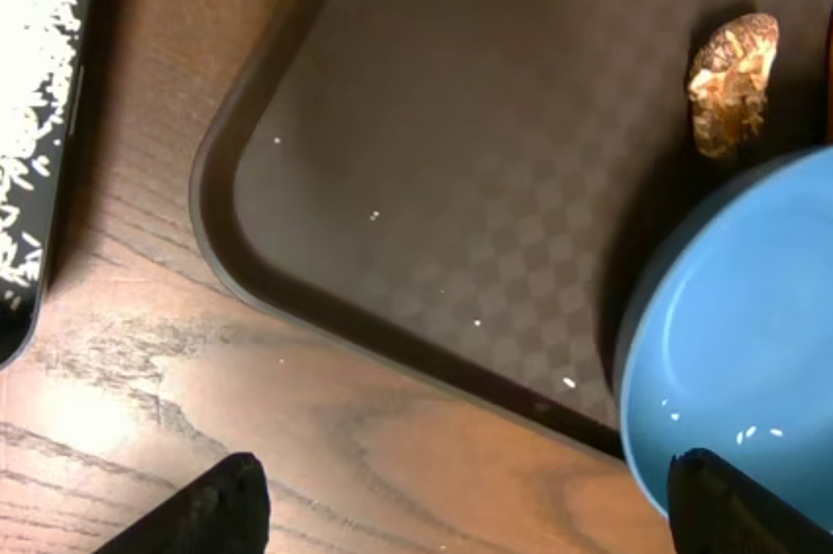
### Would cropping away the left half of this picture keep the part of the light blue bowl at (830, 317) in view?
yes

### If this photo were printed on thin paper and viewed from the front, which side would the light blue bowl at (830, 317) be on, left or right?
right

